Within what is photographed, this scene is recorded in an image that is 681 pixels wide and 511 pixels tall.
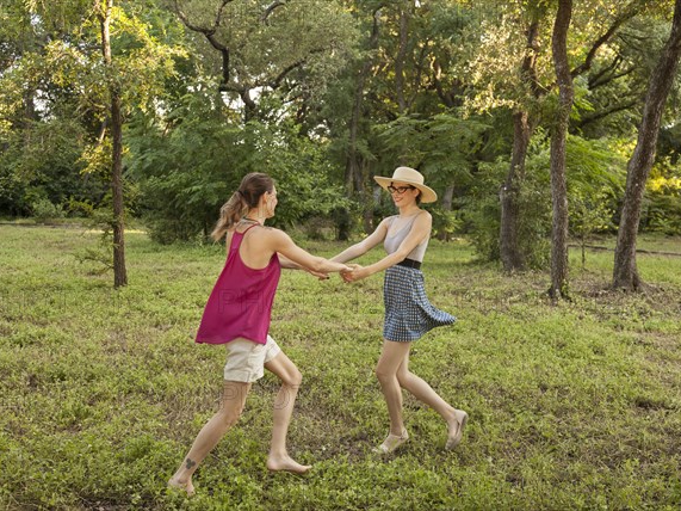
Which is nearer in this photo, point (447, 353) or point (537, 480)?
point (537, 480)

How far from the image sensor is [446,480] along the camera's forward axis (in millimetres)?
4545

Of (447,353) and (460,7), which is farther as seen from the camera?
(460,7)

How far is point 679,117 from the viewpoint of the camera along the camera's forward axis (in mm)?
29318

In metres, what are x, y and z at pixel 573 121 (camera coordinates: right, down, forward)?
(8.62, -4.97, 25.40)

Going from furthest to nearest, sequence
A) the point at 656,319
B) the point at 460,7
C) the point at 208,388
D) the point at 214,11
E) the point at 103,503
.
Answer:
the point at 460,7 > the point at 214,11 > the point at 656,319 > the point at 208,388 > the point at 103,503

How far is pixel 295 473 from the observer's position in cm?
468

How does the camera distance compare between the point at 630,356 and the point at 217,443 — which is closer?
the point at 217,443

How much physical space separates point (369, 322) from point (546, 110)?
16.6ft

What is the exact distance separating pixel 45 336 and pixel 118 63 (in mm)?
4804

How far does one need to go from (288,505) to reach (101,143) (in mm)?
8791

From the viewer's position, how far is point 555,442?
5.42m

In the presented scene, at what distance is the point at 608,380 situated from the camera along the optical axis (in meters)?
6.93

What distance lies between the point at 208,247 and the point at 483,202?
775cm

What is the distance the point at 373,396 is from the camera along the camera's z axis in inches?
249

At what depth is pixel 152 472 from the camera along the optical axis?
180 inches

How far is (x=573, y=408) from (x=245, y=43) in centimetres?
1808

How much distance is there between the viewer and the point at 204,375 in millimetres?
6853

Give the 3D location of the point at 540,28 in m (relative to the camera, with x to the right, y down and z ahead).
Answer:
(4.17, -4.73, 14.25)

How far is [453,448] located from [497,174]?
1287 centimetres

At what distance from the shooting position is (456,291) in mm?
12736

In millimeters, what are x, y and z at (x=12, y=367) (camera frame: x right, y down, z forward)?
(-3310, 1125, 6873)

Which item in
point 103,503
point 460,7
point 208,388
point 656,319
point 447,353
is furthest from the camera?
point 460,7
